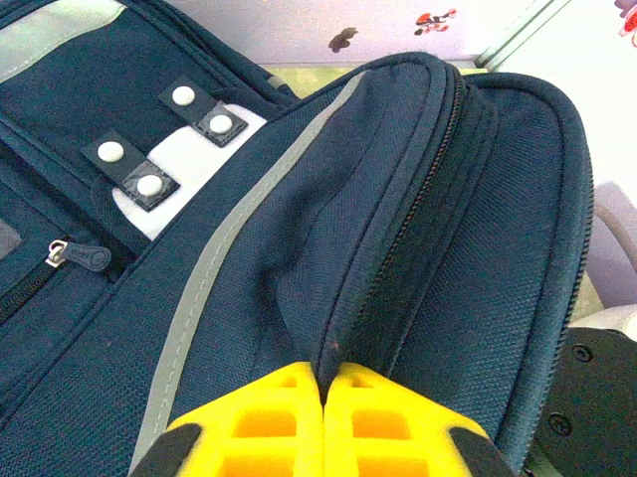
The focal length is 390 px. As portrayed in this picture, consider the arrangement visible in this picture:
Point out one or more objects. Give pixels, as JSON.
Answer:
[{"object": "large dark navy fabric backpack", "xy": [398, 248]}]

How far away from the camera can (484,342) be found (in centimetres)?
9.3

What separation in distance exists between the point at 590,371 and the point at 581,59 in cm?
61.4

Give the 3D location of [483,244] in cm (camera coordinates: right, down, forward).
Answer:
(4.4, 0.2, 10.4)

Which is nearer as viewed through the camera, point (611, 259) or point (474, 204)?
point (474, 204)

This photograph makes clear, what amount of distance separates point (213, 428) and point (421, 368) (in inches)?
2.13

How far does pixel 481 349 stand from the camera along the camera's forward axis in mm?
92

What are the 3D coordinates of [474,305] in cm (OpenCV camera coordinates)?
(3.9, 1.7, 9.8)

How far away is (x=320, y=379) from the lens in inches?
3.15

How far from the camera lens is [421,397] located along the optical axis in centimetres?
7.2

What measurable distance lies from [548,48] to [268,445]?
28.69 inches

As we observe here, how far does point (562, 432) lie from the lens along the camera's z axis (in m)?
0.116

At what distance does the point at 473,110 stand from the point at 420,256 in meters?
0.048

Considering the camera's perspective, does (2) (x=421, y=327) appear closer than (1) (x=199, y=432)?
No

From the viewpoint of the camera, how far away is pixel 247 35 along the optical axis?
16.98 inches

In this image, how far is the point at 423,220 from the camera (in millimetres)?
102

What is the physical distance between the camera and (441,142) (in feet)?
0.338

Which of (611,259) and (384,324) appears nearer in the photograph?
(384,324)
